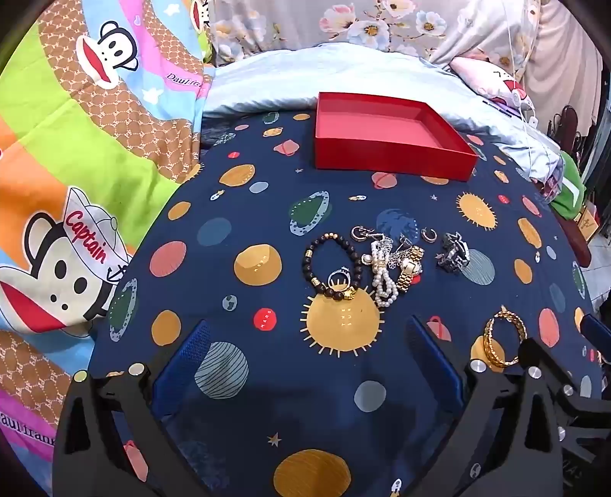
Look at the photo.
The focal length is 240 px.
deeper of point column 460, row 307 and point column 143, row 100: Point column 143, row 100.
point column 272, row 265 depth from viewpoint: 22.1 centimeters.
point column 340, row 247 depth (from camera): 23.1 centimeters.
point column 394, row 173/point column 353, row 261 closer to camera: Point column 353, row 261.
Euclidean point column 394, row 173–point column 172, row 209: 31.0 centimeters.
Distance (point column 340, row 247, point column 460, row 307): 13.4 centimeters.
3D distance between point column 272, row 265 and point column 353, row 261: 7.7 centimeters.
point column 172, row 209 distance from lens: 28.1 centimeters.
